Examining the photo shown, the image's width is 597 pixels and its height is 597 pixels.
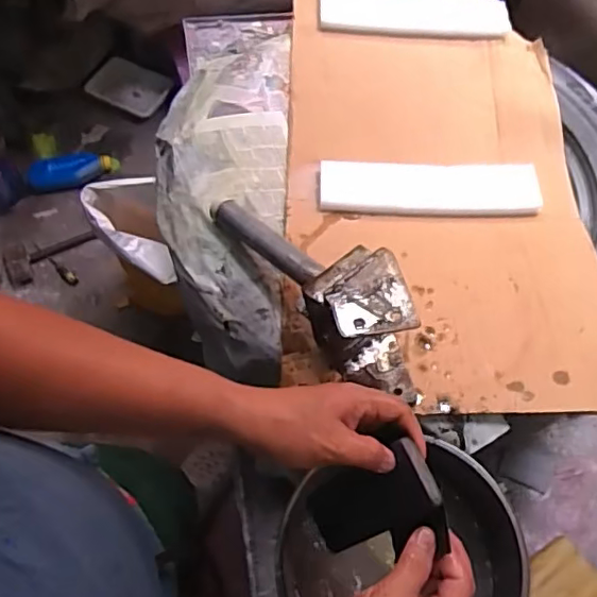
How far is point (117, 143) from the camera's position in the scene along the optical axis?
6.533ft

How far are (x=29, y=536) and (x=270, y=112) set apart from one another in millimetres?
625

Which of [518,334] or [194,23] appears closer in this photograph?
[518,334]

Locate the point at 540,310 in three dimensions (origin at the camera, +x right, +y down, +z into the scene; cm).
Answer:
(28.2, 1.4, 67.2)

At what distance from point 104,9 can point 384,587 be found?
2191mm

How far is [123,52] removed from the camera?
2.067 metres

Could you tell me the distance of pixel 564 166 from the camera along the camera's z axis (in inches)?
31.41

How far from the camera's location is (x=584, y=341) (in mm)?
646

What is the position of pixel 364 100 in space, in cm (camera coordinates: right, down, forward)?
(9.7, -28.5, 84.4)

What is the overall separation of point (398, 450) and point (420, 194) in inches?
16.25

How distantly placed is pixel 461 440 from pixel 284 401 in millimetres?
252

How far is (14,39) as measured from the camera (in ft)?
6.454

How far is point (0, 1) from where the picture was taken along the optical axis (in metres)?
1.908

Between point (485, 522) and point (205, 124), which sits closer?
point (485, 522)

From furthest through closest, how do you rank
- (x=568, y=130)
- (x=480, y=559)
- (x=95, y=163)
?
(x=95, y=163) > (x=568, y=130) > (x=480, y=559)

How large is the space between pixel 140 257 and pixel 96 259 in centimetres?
53.4

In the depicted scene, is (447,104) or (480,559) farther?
(447,104)

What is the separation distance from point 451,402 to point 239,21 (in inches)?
37.93

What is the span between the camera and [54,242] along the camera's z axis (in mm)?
1812

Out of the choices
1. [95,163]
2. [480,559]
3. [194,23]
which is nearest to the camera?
[480,559]

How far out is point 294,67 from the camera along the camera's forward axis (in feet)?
2.829

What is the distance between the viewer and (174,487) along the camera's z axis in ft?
4.503

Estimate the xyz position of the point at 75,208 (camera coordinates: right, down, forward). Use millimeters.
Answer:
(-667, -271, 1828)
